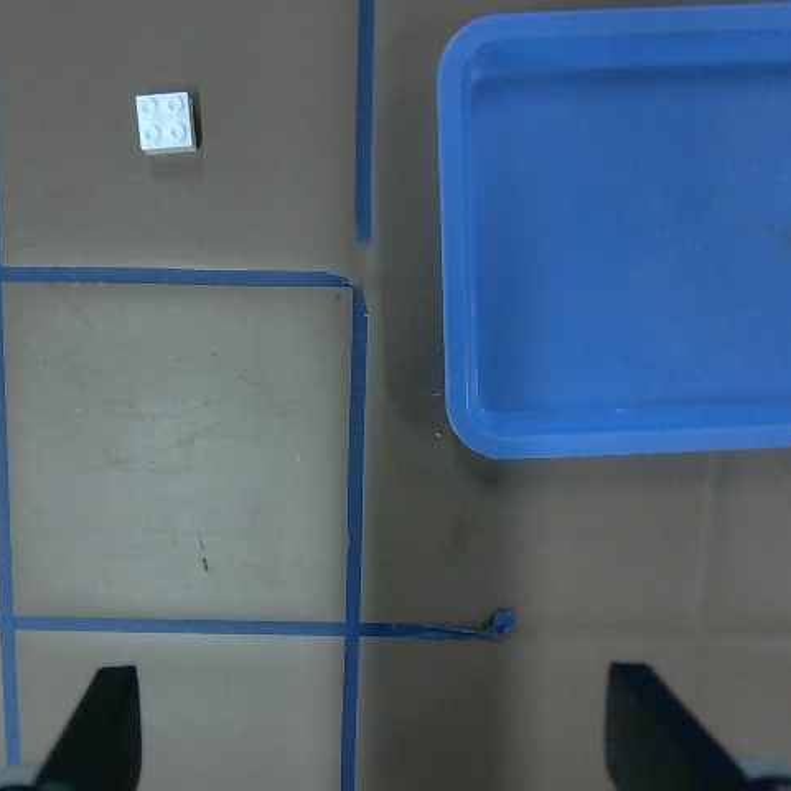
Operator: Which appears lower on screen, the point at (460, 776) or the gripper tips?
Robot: The point at (460, 776)
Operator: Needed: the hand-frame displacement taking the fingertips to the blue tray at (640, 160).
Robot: Right: 18.7 centimetres, up: 17.1 centimetres, forward: 32.9 centimetres
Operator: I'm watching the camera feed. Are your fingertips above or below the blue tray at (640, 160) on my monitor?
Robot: Below
